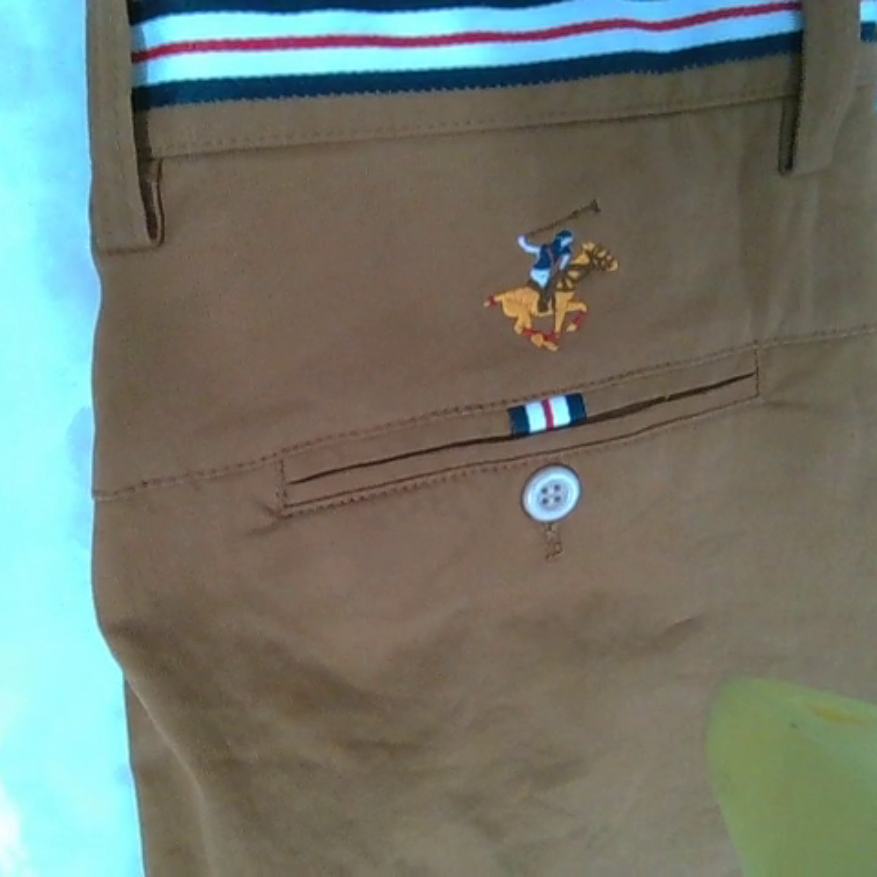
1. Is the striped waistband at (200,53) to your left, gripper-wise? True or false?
true
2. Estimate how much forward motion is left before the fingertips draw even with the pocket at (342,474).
Roughly 0.078m.
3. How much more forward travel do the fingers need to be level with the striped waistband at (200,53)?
0.090m forward.
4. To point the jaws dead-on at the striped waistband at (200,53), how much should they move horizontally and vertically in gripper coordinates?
0.030m left / 0.079m up.
